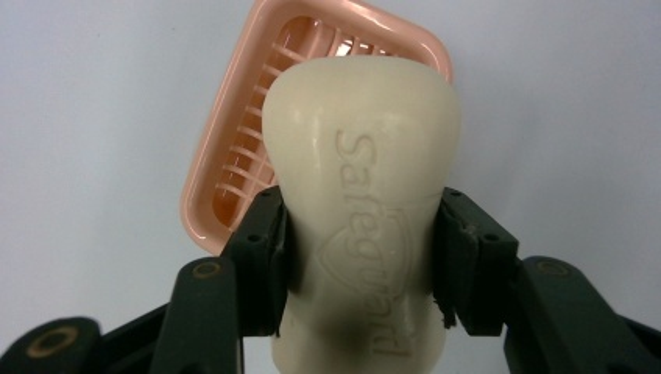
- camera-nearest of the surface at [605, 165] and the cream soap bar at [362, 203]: cream soap bar at [362, 203]
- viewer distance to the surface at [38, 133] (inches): 8.1
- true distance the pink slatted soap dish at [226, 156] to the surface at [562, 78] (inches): 5.9
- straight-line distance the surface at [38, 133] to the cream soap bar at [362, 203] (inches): 9.2
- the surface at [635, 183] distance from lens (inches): 5.5
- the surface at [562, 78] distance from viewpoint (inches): 5.5
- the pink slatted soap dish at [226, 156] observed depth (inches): 6.1
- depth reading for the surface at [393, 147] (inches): 2.6
